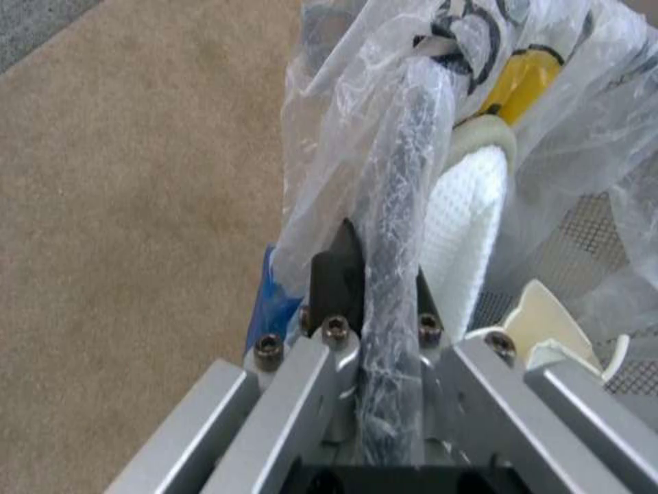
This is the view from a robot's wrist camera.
(1) State how much farther from the camera the spot at pixel (x=40, y=382) is than the spot at pixel (x=432, y=40). Answer in inches. Leave out the unit.
Solution: 9.6
(2) Depth of the spot at pixel (x=301, y=357) from the viewer (inches)? Leave out the unit.
Solution: 3.2
(3) Estimate the real-world distance between the spot at pixel (x=24, y=416) and the spot at pixel (x=301, y=357). Answer in inches. Leave out the unit.
Solution: 15.8
(4) From where this photo was taken, how far away is the spot at pixel (x=24, y=416) (inches)? Leave out the unit.
Solution: 13.0
(5) What depth does the camera see the spot at pixel (x=441, y=225) at (inches)? Leave out the unit.
Solution: 5.3
(6) What distance is the spot at pixel (x=355, y=86) from the camera at (inches)? Leave out the unit.
Solution: 4.3
(7) Please tell me the depth of the spot at pixel (x=51, y=388) as seen from the camera. Answer in inches. Leave out the unit.
Solution: 13.6
